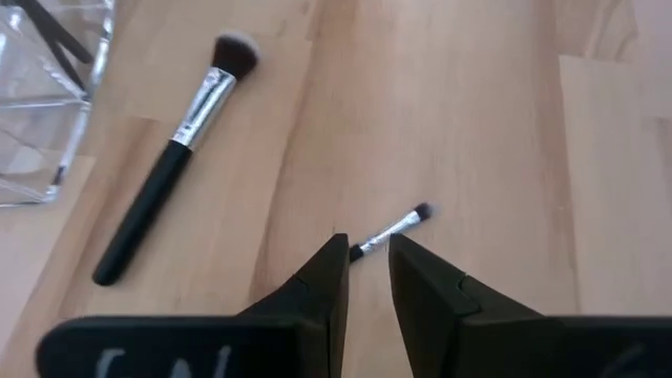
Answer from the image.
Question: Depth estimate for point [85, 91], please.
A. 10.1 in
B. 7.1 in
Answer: B.

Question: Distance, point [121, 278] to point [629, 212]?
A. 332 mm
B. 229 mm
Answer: B.

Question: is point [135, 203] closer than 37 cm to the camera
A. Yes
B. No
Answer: A.

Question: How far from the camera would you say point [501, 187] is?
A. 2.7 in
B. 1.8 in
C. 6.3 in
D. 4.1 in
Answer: C.

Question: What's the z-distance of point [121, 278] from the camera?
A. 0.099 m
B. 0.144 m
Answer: B.

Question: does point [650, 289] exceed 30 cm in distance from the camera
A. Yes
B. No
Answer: B.

